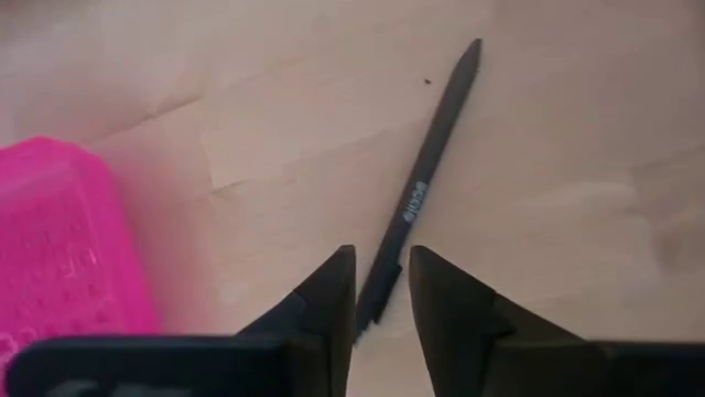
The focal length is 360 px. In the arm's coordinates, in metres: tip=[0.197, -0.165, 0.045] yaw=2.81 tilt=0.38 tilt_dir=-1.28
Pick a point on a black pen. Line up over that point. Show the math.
Black pen: at (424, 189)
Going straight down, the gripper lands at: (403, 232)
Offset right in the picture ≈ 0.009 m
Offset up in the picture ≈ 0.020 m
Picture right, in the arm's axes = (cos(yaw), sin(yaw)) = (cos(2.81), sin(2.81)) = (-0.946, 0.326)
Picture up, in the arm's axes = (-sin(yaw), cos(yaw)) = (-0.326, -0.946)
Move = offset right · picture right + offset up · picture up = 0.009 · (-0.946, 0.326) + 0.020 · (-0.326, -0.946) = (-0.015, -0.016) m
Goal = tip + move = (0.197, -0.165) + (-0.015, -0.016) = (0.182, -0.181) m
Length of the move = √((-0.015)² + (-0.016)²) = 0.022 m
Lined up already (within 0.02 m)? 0.022 ≥ 0.02, so no
